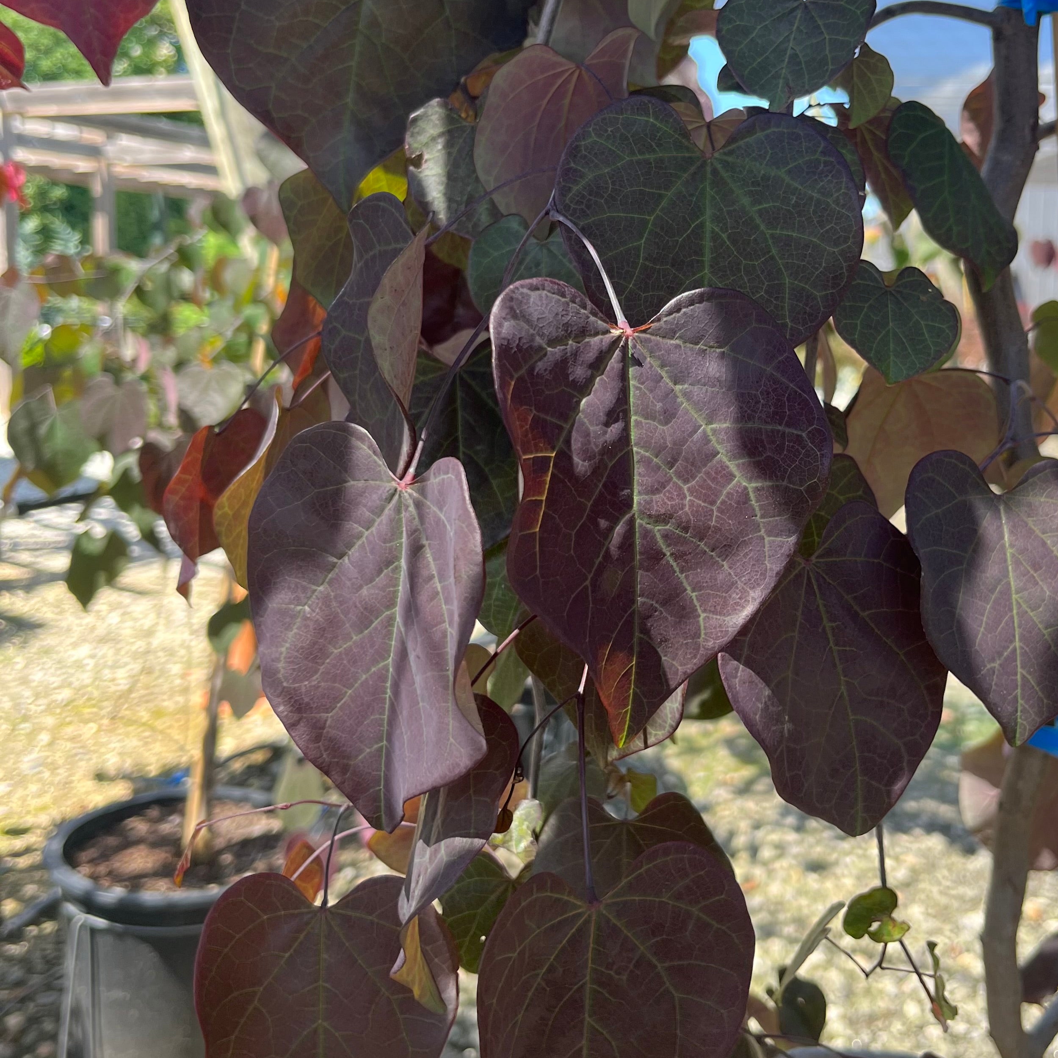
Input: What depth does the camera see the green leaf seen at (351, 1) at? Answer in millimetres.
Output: 552
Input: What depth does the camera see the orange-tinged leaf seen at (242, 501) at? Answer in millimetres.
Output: 569
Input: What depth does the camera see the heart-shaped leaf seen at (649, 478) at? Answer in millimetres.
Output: 447
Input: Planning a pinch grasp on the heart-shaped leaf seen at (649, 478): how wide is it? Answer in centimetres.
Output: 7.4
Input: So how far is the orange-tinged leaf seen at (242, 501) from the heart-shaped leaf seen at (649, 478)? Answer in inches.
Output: 7.0
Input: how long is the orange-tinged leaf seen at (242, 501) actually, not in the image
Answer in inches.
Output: 3.6
